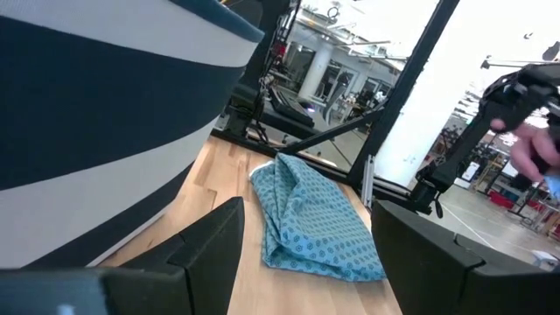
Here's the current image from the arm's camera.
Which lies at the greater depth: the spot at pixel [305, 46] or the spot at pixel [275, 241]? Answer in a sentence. Comparing the spot at pixel [305, 46] with the spot at pixel [275, 241], the object at greater depth is the spot at pixel [305, 46].
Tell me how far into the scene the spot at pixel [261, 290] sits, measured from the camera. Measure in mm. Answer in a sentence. From where the picture was taken, the spot at pixel [261, 290] is about 354 millimetres away.
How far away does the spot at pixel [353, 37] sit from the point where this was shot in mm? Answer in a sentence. As far as I can tell, the spot at pixel [353, 37] is 4777 millimetres from the camera.
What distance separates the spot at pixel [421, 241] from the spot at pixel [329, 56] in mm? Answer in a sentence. A string stretched from the spot at pixel [421, 241] to the spot at pixel [329, 56] would measure 5262 millimetres.
